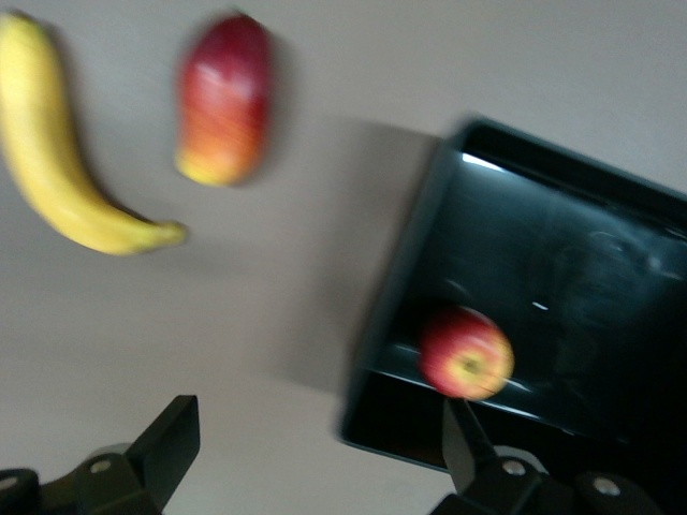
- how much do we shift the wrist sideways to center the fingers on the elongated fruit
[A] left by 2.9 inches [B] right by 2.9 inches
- [A] left by 2.9 inches
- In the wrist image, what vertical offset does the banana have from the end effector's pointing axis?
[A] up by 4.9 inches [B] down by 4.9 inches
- [A] up by 4.9 inches
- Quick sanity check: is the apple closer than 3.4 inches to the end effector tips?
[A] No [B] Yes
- [A] No
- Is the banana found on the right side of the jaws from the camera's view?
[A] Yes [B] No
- [B] No
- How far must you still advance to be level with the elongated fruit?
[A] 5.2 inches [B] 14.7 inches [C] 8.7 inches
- [A] 5.2 inches
